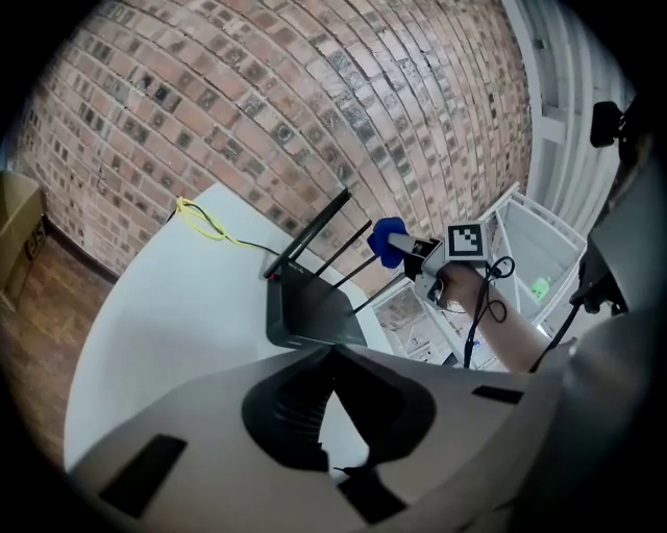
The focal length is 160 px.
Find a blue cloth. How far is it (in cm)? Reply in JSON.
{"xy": [390, 254], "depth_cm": 33.1}
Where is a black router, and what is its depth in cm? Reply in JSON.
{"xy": [309, 311], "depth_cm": 26.8}
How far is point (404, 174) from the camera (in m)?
0.495
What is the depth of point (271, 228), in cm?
45.7
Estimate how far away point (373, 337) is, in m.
0.549
